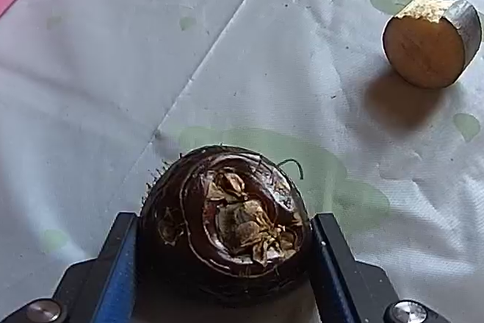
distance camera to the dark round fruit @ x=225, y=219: 10.7 cm
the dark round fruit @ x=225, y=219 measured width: 4.4 cm
